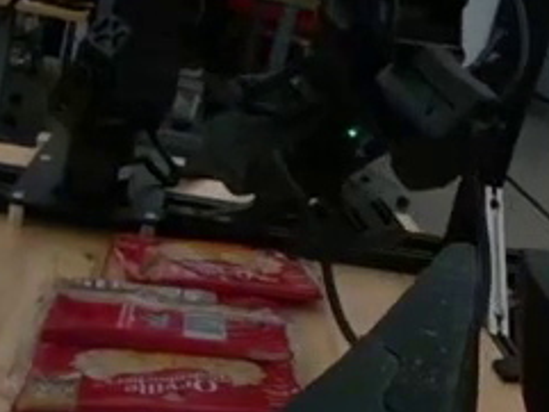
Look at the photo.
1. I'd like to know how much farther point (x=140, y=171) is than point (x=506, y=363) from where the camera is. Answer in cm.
Approximately 17.2 centimeters.
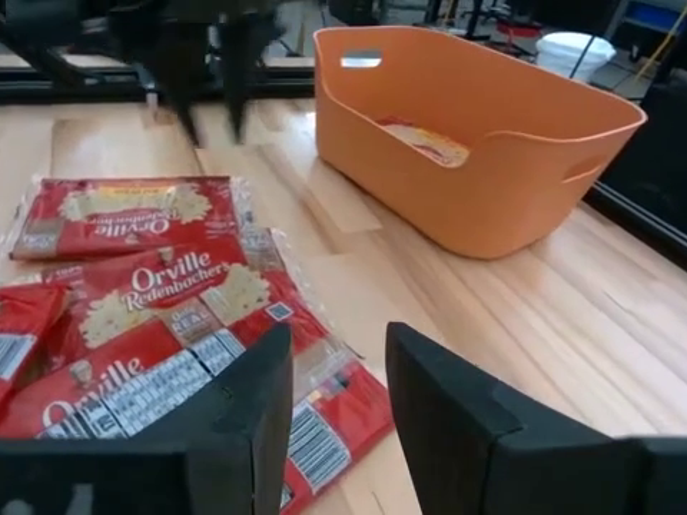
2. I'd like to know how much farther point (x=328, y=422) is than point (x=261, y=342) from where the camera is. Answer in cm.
Approximately 14.8 centimeters.
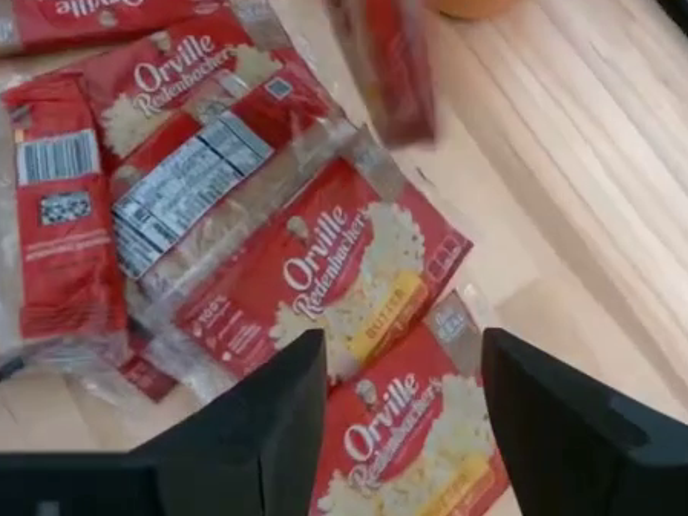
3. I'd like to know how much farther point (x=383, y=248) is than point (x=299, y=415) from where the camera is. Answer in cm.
Approximately 22.8 centimeters.
